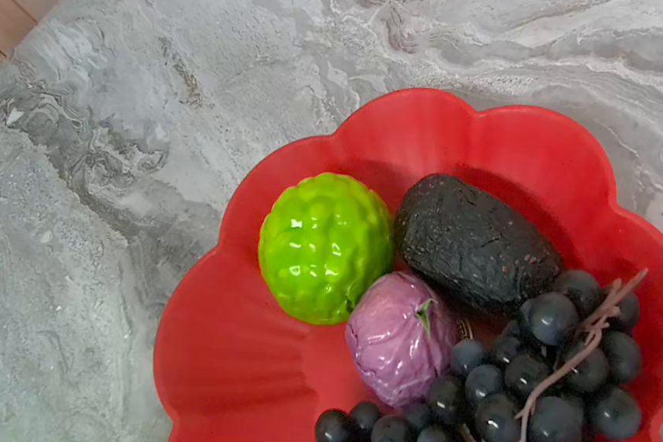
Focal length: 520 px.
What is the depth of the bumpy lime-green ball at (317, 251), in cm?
24.9
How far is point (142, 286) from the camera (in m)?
0.36
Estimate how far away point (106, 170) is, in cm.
43.4
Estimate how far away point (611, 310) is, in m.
0.20
